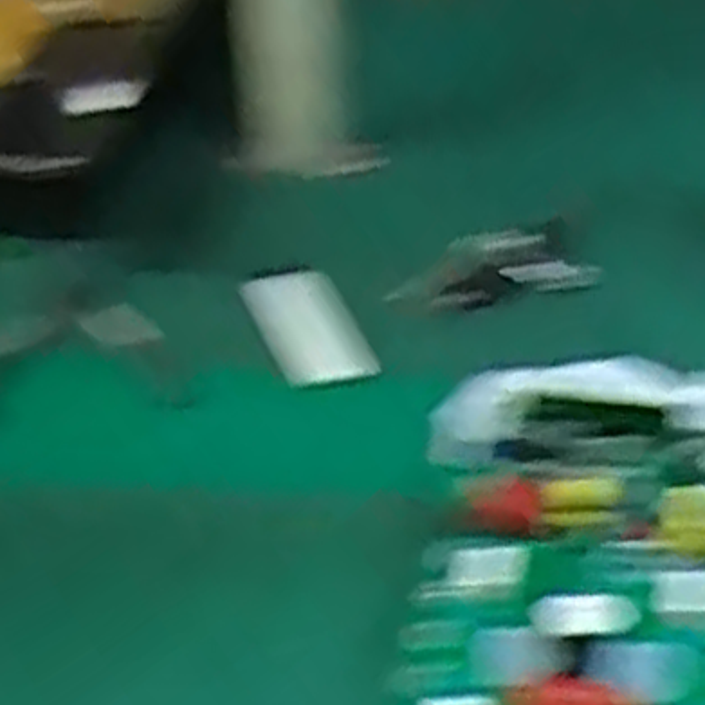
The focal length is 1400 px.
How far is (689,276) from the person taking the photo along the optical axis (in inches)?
32.97

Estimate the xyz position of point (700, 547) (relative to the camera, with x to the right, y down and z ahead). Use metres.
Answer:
(0.138, 0.077, 0.545)

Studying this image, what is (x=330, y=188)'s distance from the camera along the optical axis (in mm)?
899

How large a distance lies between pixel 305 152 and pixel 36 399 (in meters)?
0.287

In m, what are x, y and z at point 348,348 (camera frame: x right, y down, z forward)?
(-0.002, -0.002, 0.818)

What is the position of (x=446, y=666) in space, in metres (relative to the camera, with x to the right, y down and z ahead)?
(0.035, 0.117, 0.518)

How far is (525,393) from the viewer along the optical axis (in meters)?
0.639

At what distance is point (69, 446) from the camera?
0.740m

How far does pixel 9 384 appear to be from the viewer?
2.399 ft

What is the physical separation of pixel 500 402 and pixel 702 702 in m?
0.184

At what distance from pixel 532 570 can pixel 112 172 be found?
439mm

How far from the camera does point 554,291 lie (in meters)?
0.806

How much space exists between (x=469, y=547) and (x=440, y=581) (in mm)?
23

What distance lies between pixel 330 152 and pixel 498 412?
0.372 meters

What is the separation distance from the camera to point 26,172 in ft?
2.622

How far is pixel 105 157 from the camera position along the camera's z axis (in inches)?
34.28

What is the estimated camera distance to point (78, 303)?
0.768 metres
